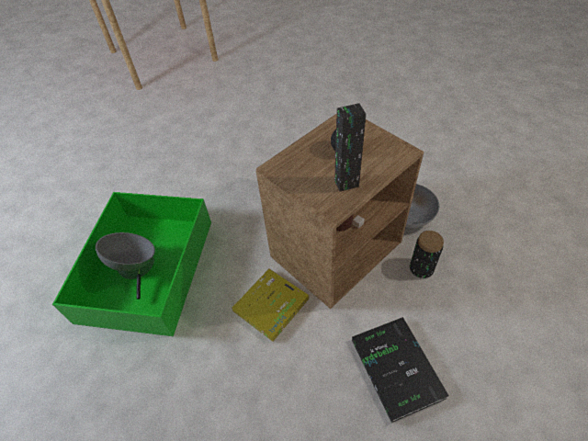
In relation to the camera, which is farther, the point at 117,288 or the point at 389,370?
the point at 117,288

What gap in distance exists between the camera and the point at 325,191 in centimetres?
97.5

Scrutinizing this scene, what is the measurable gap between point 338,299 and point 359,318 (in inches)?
3.09

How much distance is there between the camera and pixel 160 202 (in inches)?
53.79

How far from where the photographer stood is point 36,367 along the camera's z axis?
45.01 inches

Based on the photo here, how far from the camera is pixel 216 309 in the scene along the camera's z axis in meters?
1.222

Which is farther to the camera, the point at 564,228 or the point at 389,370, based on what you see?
the point at 564,228

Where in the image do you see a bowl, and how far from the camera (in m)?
[124, 251], 1.281 m

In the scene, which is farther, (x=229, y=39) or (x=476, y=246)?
(x=229, y=39)

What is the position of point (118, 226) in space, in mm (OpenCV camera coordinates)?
(-575, 20, 1401)

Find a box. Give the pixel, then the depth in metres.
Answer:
(349, 146), 0.871 metres

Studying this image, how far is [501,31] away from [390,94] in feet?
2.459

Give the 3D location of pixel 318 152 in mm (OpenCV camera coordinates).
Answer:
(60, -169, 1058)

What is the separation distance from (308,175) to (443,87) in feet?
3.607

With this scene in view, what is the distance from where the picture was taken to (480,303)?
1.190 meters

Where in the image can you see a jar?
(426,254)

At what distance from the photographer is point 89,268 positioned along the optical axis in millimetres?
1265

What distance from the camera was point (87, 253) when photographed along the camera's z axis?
125.0cm

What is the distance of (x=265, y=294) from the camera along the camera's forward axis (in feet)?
3.987

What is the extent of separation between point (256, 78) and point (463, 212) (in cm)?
108.4

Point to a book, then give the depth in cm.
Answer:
(399, 369), 106.5 cm
